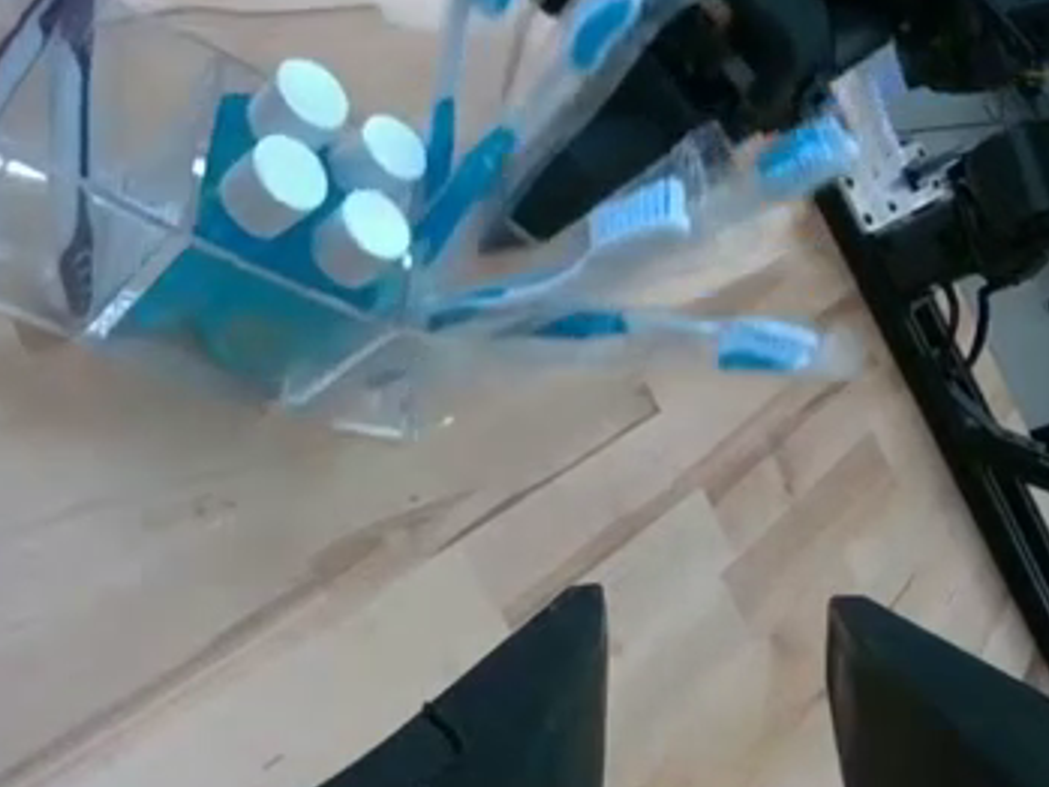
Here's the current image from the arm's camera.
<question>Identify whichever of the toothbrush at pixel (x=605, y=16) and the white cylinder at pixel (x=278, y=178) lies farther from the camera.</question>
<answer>The toothbrush.</answer>
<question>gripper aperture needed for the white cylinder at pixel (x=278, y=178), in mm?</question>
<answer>29 mm.</answer>
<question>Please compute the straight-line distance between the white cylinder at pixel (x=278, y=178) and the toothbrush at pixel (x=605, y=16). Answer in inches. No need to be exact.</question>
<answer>5 in.</answer>
